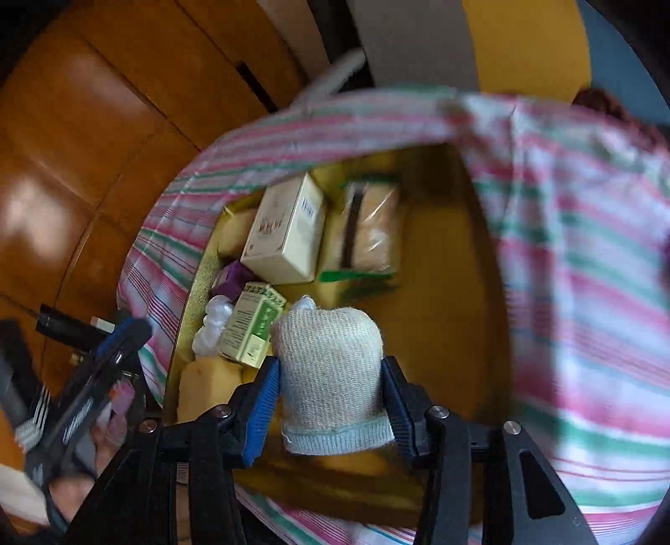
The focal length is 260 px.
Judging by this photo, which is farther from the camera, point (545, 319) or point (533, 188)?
point (533, 188)

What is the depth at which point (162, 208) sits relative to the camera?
570 millimetres

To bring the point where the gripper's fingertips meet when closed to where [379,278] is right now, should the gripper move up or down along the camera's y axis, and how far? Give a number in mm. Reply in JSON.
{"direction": "up", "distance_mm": 48}

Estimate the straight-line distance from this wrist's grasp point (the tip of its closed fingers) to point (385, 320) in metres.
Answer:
0.082

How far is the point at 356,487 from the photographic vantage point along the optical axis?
148 mm

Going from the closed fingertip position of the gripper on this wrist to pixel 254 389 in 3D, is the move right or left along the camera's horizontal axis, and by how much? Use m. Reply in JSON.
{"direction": "left", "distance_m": 0.030}

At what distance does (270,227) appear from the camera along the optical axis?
0.743 feet

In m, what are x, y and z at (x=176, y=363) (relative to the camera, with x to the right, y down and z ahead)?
(-0.151, 0.070, 0.216)

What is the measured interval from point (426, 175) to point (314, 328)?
19.4 centimetres

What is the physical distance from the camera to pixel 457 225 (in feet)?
0.656

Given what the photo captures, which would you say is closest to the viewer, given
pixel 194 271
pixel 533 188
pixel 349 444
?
pixel 349 444

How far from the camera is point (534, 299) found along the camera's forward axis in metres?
0.146

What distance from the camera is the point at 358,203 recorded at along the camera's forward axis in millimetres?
219

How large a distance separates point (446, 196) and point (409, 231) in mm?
54

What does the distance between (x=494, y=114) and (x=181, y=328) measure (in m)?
0.451

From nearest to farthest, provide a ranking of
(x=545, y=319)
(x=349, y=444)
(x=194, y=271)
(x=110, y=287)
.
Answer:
(x=349, y=444), (x=545, y=319), (x=194, y=271), (x=110, y=287)

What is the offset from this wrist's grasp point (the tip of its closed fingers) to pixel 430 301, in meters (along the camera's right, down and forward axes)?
(0.077, -0.030, 0.058)

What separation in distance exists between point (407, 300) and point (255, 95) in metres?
1.140

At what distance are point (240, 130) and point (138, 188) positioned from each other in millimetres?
410

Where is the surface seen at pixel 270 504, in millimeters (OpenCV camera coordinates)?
(-51, 184, 164)

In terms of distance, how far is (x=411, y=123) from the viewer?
0.926 feet

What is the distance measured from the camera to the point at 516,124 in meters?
0.192

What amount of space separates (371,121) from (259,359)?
351mm

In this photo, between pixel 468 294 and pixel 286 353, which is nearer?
pixel 286 353

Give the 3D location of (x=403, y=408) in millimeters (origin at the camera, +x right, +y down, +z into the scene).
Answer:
(26, 41, 81)

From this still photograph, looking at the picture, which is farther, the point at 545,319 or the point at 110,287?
the point at 110,287

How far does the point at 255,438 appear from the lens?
7.5 centimetres
